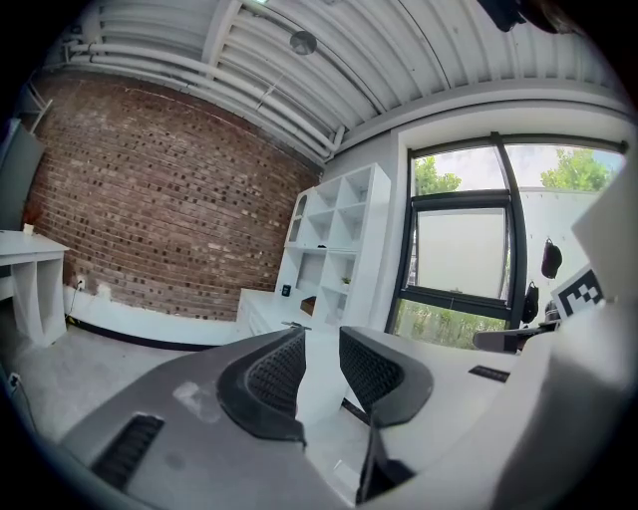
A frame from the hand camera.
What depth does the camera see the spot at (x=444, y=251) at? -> 41 inches
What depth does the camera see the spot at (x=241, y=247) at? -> 55 inches
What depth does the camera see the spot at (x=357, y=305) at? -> 33 inches
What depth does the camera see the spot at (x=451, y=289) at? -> 37 inches
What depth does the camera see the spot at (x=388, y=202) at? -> 40 inches
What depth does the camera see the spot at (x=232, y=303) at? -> 54 inches
